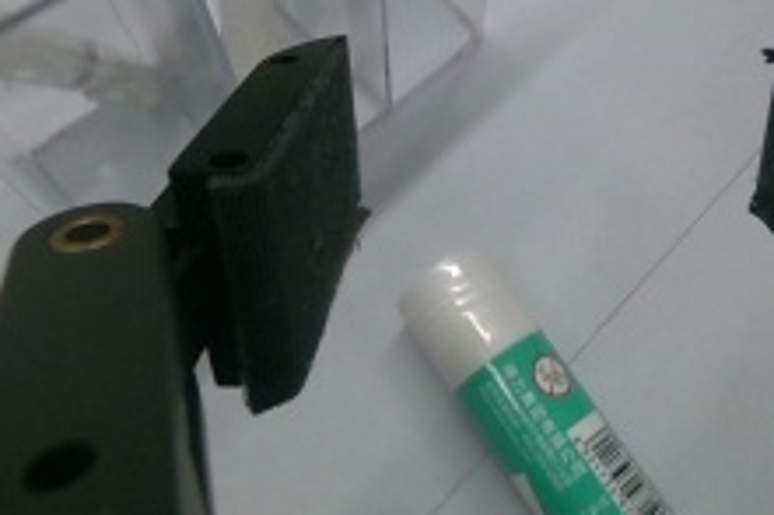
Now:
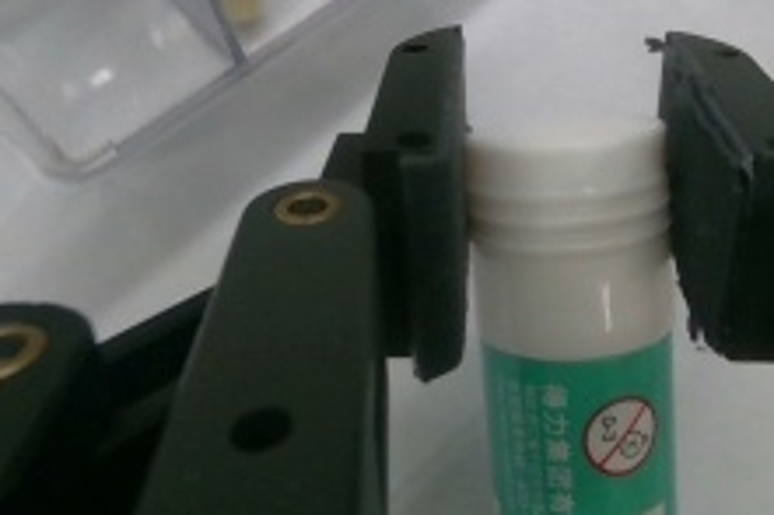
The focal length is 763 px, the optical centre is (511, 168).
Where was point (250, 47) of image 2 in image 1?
hidden
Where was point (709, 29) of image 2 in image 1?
[642, 147]
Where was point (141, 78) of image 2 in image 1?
hidden
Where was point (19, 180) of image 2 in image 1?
hidden
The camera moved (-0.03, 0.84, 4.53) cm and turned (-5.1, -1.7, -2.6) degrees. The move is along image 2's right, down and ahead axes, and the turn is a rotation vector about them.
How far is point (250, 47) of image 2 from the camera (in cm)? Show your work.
Same point in image 1: hidden, so can't triangulate
Depth by eye: about 16.3 cm
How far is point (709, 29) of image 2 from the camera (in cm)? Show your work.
Same point in image 1: (642, 147)
Lens distortion: small
Corrected for the turn = (642, 147) rotated by (5.1, 1.7, 2.6) degrees = (669, 85)
Shift in y = 85 - 29 = 56 px
Pixels from centre = 85 - 168 = -83 px
Depth = (focal length * move down - pixels from centre * move ahead) / shift = (763 * 0.84 - (-83) * 4.53) / 56 = (640.92 - (-375.99)) / 56 = 1016.91 / 56 = 18.2 cm
